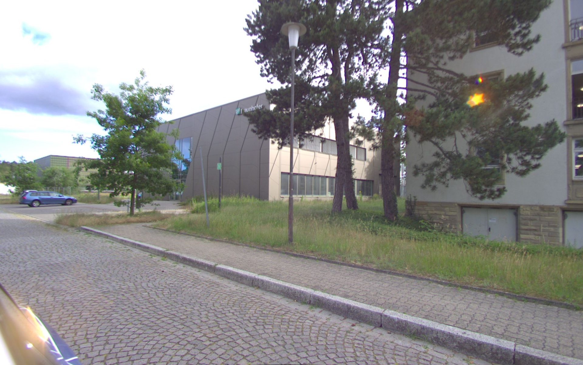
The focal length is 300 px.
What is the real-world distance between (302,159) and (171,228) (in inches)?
793

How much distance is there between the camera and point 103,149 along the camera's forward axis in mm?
14568

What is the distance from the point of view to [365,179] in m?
39.6

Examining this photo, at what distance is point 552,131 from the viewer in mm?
9998

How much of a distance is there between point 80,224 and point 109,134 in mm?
4115

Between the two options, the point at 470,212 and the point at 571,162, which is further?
the point at 470,212

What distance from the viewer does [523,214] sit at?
1463 centimetres

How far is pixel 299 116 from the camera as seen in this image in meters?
11.6

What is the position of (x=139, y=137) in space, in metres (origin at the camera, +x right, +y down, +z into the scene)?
(-7.48, -2.19, 15.41)

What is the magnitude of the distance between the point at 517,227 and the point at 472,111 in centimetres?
910

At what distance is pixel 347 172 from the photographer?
1764 centimetres

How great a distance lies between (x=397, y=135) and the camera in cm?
887

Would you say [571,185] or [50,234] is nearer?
[50,234]

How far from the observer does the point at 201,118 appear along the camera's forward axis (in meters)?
33.7

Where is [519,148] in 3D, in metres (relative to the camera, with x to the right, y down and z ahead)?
(7.72, -1.07, 10.07)

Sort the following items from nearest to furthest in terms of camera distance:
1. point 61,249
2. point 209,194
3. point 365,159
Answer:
point 61,249, point 209,194, point 365,159

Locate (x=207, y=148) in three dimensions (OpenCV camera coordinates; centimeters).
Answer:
(-852, -345, 3266)

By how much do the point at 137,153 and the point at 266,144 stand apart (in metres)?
12.8

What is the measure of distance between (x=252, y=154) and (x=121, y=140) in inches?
579

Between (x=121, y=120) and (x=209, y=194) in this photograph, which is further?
(x=209, y=194)

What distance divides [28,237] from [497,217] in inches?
794

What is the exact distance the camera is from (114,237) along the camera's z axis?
9.74 meters

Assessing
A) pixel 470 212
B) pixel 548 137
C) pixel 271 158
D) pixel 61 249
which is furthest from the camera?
pixel 271 158
